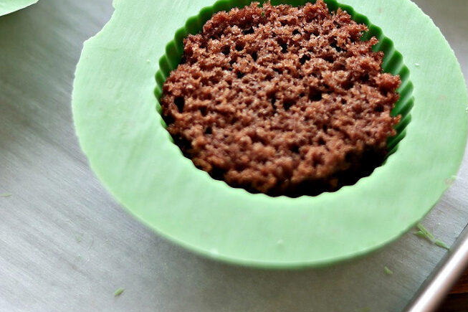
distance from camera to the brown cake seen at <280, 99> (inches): 13.3
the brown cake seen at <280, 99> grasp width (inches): 2.4
